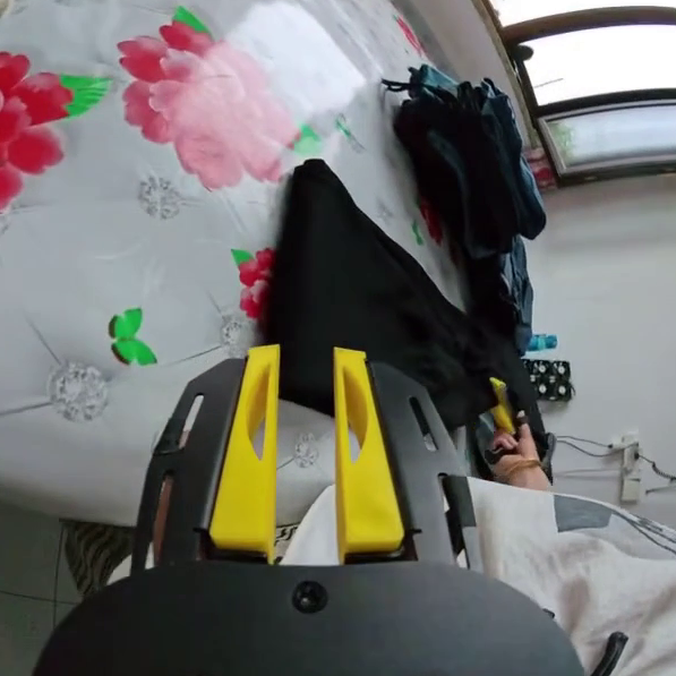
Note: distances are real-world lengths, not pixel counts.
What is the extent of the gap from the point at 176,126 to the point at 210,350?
18.3 cm

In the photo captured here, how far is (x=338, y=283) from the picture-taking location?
0.316 metres

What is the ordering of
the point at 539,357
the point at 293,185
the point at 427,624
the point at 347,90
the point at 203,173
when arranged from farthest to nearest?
the point at 539,357
the point at 347,90
the point at 293,185
the point at 203,173
the point at 427,624

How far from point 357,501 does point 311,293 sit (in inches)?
8.99

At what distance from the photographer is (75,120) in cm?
13.8

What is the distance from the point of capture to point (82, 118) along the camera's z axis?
142mm

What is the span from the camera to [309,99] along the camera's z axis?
34.8cm

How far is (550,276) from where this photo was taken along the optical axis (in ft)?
5.194

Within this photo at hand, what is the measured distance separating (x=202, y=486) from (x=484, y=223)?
75.4 centimetres

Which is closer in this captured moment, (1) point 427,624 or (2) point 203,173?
(1) point 427,624

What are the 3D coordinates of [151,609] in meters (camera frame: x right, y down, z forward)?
(-0.032, 0.047, 0.037)

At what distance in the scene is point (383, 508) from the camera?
6.6 cm

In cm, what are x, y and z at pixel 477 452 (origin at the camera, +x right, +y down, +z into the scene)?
(37.5, 30.0, 77.4)

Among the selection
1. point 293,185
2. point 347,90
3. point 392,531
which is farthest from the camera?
point 347,90

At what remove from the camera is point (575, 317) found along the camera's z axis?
1426 millimetres

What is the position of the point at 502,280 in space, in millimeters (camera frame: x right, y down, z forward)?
(422, -150, 755)

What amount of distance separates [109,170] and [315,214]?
0.607 feet

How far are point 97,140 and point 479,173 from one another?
2.174 feet

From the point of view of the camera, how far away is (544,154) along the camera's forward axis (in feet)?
5.019

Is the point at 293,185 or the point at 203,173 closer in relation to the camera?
the point at 203,173

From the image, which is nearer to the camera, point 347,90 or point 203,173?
point 203,173

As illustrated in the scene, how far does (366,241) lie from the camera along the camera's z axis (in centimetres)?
36.4

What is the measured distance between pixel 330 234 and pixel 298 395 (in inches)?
6.32
